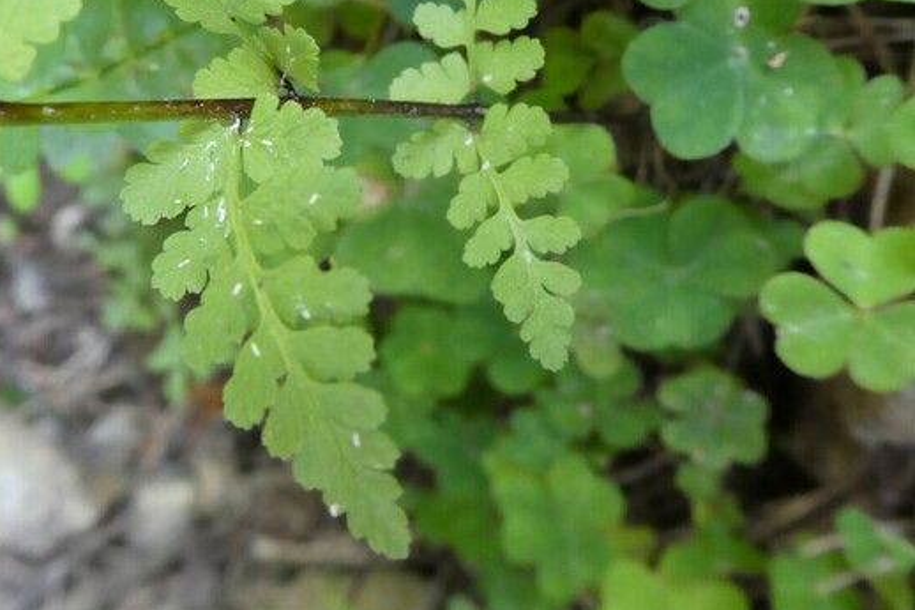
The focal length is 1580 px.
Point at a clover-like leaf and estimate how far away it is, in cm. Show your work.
Location: (679, 266)
Endpoints: (574, 297), (774, 250)
Size in pixels = √((774 - 574)² + (297 - 250)²) = 205 px
Physical size ≈ 3.0 cm
Distance = focal length · physical size / size in pixels = 1580 · 3.0 / 205 = 23.1 cm
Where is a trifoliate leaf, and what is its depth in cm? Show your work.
Location: (732, 71)
Endpoints: (636, 92), (825, 50)
Size in pixels = √((825 - 636)² + (92 - 50)²) = 194 px
Physical size ≈ 2.6 cm
Distance = focal length · physical size / size in pixels = 1580 · 2.6 / 194 = 21.2 cm
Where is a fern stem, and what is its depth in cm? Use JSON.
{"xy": [175, 112], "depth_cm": 16.7}
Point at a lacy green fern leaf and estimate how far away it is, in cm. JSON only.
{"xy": [506, 129], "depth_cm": 17.2}
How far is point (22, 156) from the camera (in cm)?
20.6
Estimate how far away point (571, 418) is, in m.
0.264
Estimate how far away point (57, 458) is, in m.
0.324
